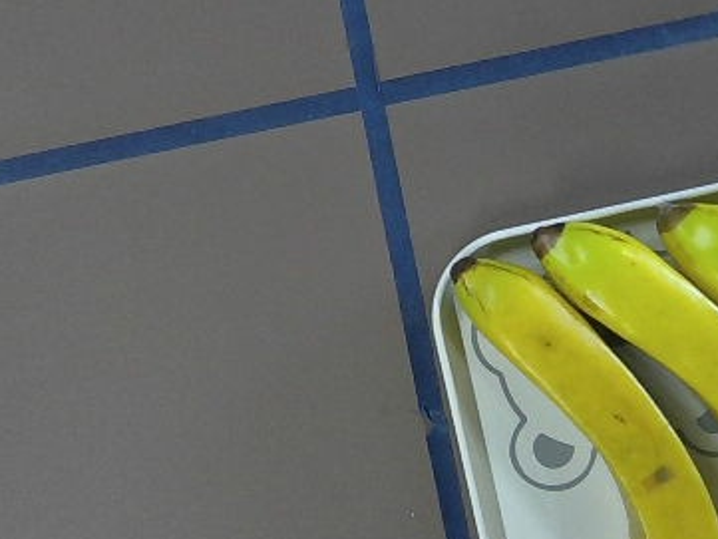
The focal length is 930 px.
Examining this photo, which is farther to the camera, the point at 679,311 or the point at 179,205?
the point at 179,205

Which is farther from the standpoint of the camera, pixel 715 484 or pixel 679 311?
pixel 715 484

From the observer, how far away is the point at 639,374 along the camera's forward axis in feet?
1.219

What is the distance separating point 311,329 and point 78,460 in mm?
112

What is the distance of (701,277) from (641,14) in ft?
0.353

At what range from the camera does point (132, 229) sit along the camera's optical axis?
37.9cm

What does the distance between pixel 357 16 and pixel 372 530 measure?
0.690ft

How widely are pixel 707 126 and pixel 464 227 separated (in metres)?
0.105

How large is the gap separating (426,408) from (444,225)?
0.076 m

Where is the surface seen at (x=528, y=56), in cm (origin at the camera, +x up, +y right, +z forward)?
(8.5, 6.8, 37.3)

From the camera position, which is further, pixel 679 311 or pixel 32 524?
pixel 32 524

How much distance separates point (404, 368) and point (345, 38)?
0.136 metres

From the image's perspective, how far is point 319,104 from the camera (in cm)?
37.5

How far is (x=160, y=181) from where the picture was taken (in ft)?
1.239

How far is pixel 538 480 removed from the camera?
38.1cm

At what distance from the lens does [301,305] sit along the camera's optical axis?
379 mm

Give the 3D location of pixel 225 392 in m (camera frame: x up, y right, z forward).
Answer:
(-0.051, -0.055, 0.382)

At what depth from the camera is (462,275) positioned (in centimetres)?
35.3

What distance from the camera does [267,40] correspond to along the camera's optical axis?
374mm

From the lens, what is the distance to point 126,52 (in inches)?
14.76

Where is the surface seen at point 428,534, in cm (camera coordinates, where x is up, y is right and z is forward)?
(-11.0, 2.9, 38.4)
